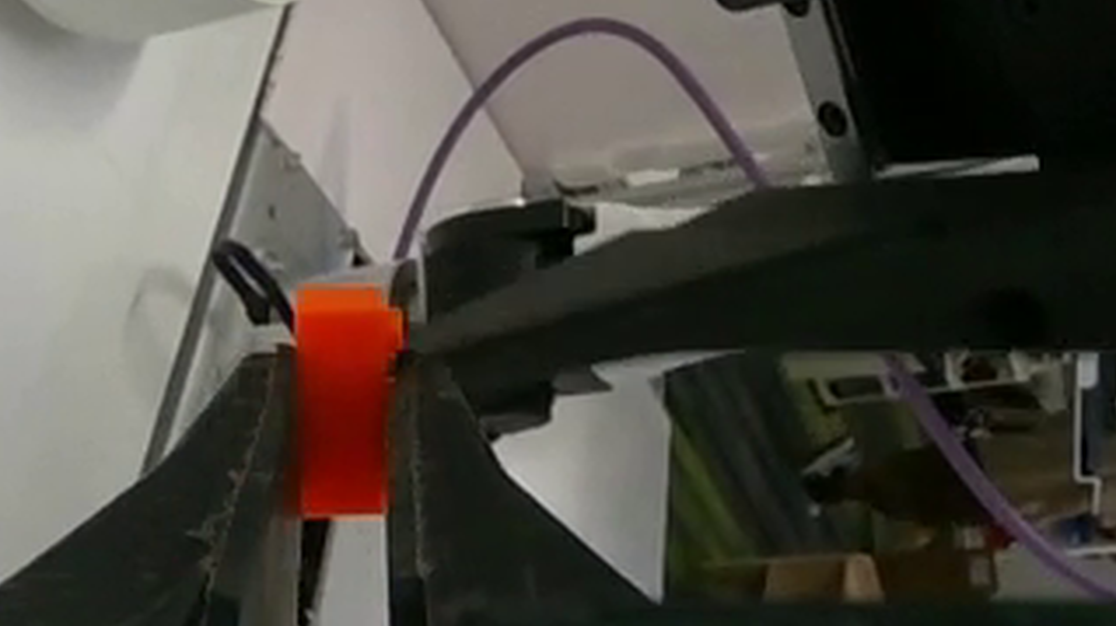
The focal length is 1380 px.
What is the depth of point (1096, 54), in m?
0.165
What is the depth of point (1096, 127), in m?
0.168
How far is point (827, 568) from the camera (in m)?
3.716
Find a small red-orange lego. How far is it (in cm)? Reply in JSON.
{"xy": [348, 400], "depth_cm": 14.6}
